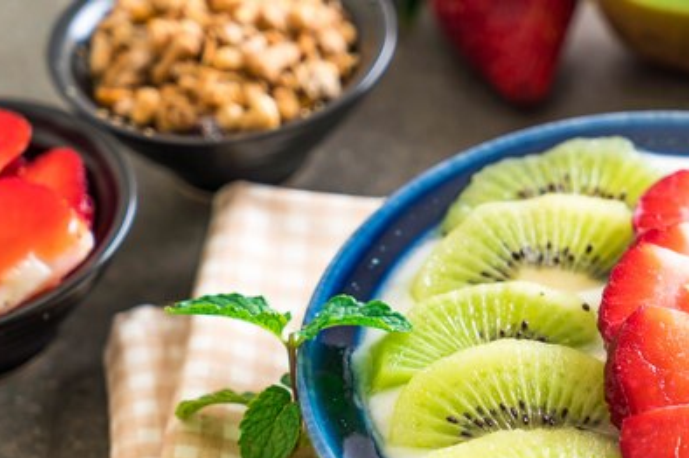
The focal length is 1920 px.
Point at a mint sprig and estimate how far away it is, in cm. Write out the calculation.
Location: (278, 397)
Edge pixels: (238, 446), (340, 294)
Size in the image = sqrt((340 - 238)^2 + (446 - 294)^2) = 183 px
Physical size: about 4.0 cm
Depth = focal length * physical size / size in the image = 1920 * 4.0 / 183 = 42.0 cm
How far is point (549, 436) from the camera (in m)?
0.382
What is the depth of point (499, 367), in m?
0.392
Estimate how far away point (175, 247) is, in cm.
52.7
